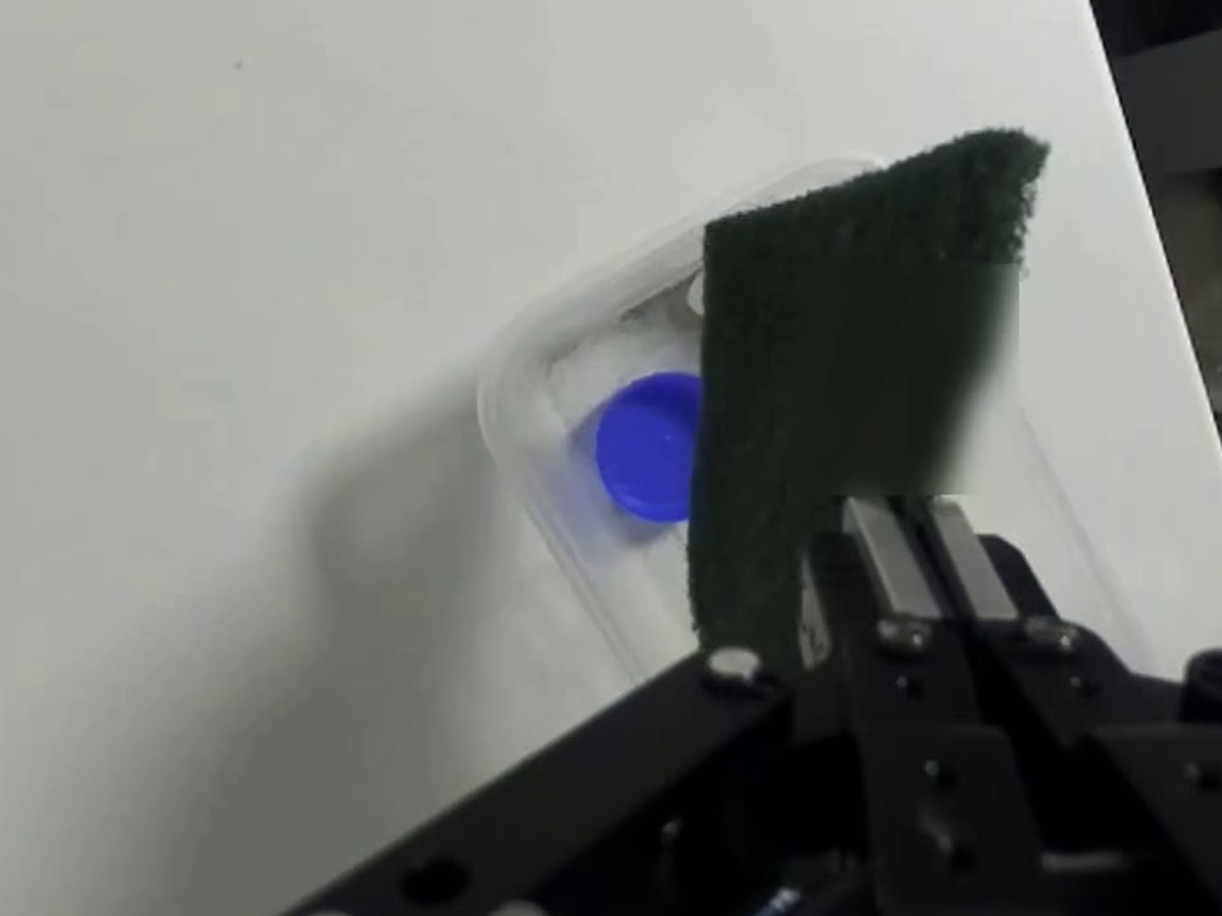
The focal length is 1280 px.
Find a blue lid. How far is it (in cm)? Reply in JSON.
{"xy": [645, 429], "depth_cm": 32.6}
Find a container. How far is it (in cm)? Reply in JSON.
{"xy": [614, 327], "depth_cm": 32.9}
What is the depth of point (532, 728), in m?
0.343
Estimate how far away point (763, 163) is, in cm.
33.0
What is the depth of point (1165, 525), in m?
0.367
